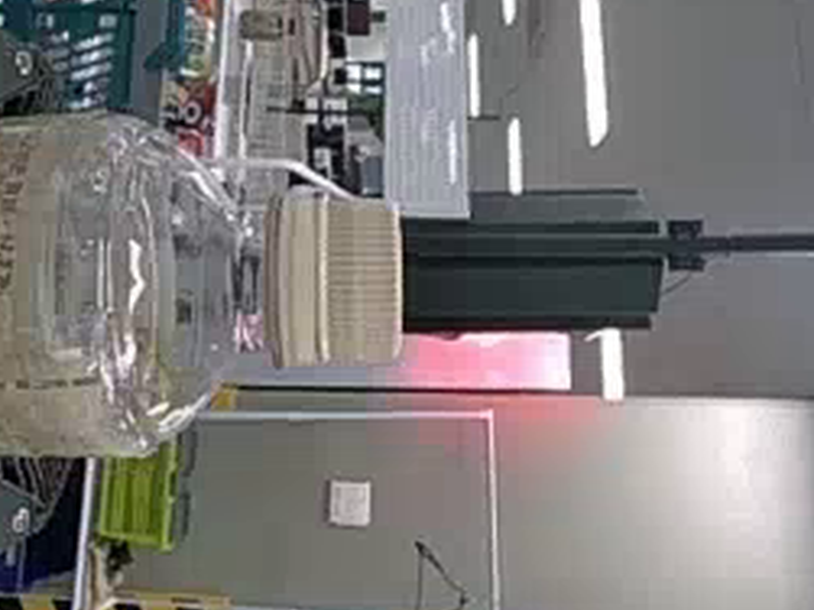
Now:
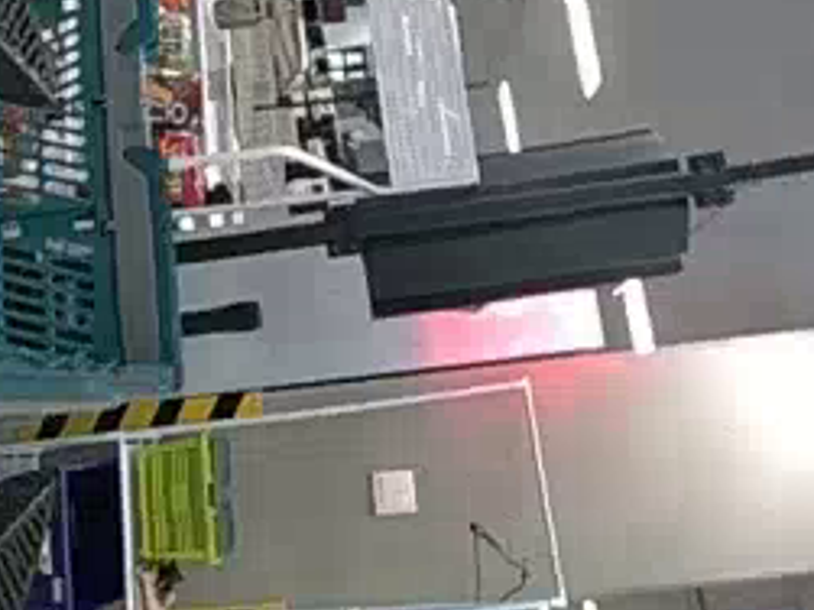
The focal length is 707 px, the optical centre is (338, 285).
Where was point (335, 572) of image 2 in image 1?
[282, 573]
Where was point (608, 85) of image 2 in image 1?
[613, 138]
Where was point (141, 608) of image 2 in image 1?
[89, 581]
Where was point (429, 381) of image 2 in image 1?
[401, 400]
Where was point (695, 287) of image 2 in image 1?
[669, 344]
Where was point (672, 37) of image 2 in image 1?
[679, 100]
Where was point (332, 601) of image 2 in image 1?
[275, 601]
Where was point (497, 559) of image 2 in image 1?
[439, 581]
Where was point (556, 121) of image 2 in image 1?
[559, 163]
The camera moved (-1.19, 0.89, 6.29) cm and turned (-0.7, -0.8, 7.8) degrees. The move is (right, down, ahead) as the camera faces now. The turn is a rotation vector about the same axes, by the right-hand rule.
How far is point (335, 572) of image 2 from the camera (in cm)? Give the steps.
Match in image 1: (282, 573)
Lens distortion: small
Without the rotation = (282, 573) rotated by (0.7, 0.8, -7.8) degrees = (331, 567)
Disparity in y = 567 - 572 = -5 px, too small to triangulate
Estimated depth ~ 209.5 cm
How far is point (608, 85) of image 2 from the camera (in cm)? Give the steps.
Match in image 1: (613, 138)
Lens distortion: small
Without the rotation = (613, 138) rotated by (0.7, 0.8, -7.8) degrees = (602, 91)
Disparity in x = 602 - 608 = -6 px, too small to triangulate
Estimated depth ~ 420.9 cm
